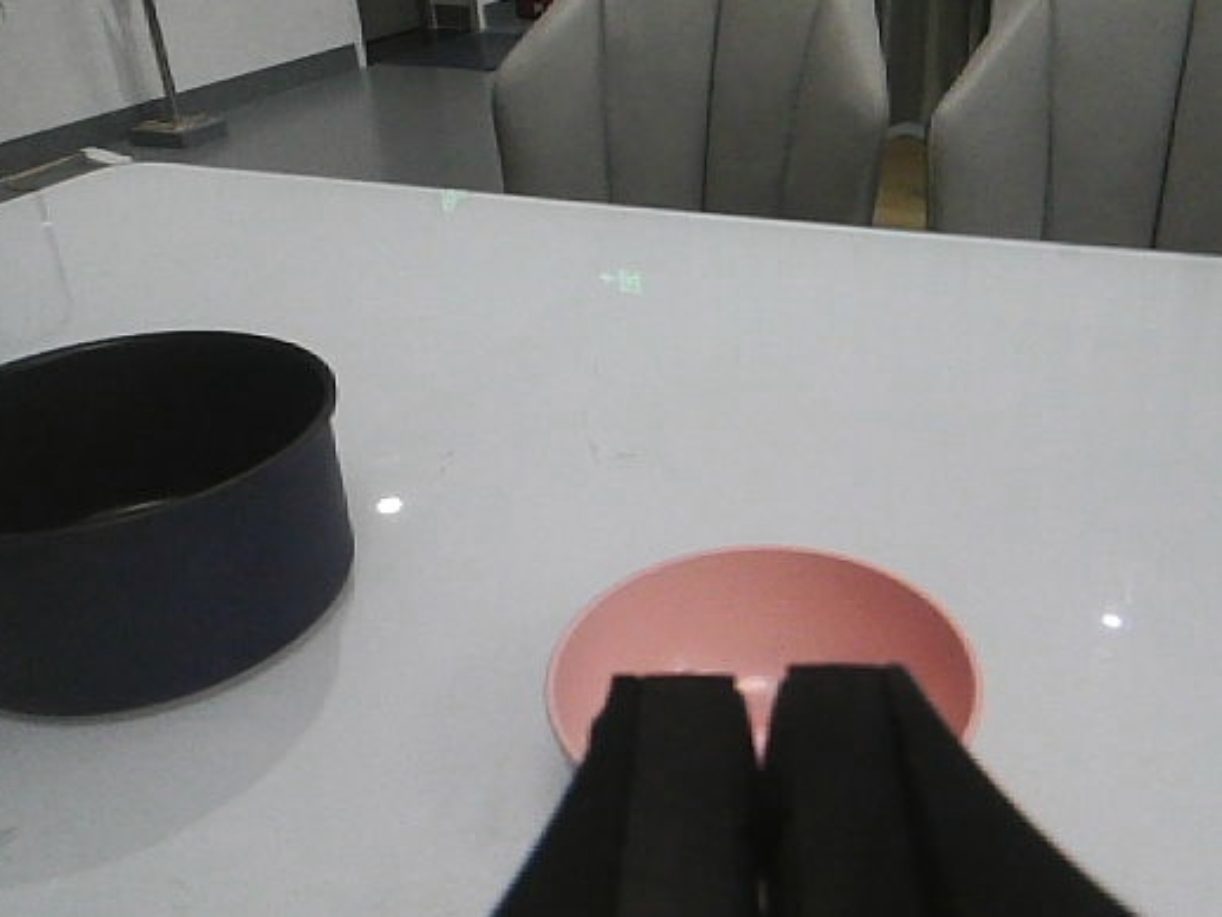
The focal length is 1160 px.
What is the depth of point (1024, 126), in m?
1.230
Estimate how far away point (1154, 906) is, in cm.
35.6
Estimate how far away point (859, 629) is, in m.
0.427
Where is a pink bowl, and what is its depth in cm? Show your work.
Position in the image: (743, 610)
Edge pixels: (554, 658), (963, 637)
Span in pixels = sqrt((963 - 554)^2 + (658 - 637)^2) = 410 px
Physical span ≈ 13.8 cm
Depth = focal length * physical span / span in pixels = 1160 * 13.8 / 410 = 39.0 cm
